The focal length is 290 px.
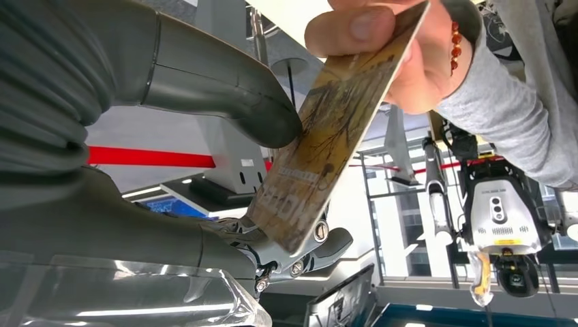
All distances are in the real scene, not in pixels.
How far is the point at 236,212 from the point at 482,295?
55.88 inches

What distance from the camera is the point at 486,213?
1.549 metres

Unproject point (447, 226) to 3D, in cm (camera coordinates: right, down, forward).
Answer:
(94.7, 35.3, 173.2)

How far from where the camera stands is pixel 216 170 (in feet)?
3.779

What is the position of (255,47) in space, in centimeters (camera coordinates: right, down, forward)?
(-18.7, -69.8, 170.3)

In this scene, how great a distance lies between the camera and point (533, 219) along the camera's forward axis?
1425 mm

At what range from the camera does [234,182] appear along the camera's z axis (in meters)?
1.090

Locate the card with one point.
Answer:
(334,136)

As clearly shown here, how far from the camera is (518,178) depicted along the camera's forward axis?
5.053 feet

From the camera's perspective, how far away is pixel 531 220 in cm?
142.6

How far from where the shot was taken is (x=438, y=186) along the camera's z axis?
1.774 metres

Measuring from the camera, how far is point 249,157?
1.193 metres
